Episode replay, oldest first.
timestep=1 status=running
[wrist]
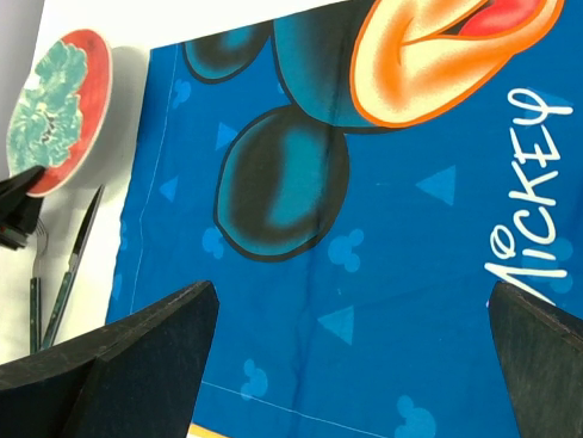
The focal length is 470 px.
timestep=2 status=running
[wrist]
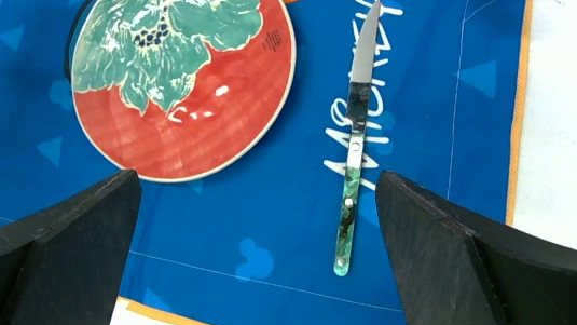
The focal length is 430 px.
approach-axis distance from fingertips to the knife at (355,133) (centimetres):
13.9
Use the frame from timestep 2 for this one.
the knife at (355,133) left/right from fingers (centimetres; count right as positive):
8.1
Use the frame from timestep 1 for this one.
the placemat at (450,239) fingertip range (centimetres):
21.0
